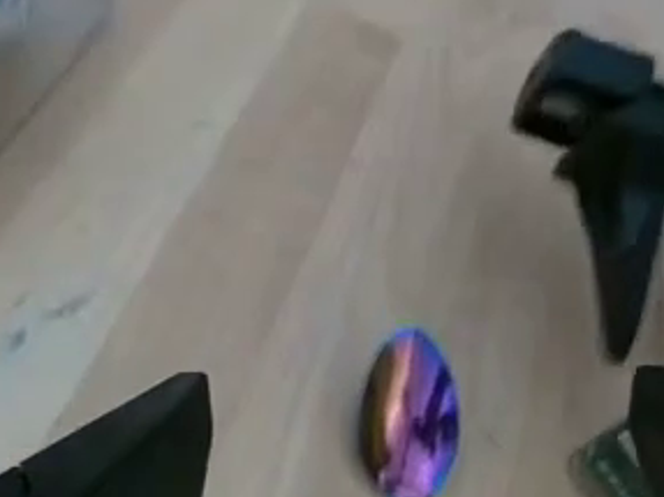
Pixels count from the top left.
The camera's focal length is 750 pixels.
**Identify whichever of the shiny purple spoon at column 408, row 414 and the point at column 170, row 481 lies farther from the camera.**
shiny purple spoon at column 408, row 414

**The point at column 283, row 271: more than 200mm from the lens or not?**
yes

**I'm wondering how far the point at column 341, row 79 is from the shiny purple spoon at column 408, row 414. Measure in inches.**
6.3

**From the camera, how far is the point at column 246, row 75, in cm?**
31.9

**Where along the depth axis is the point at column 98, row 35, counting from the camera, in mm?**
310

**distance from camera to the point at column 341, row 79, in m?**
0.332

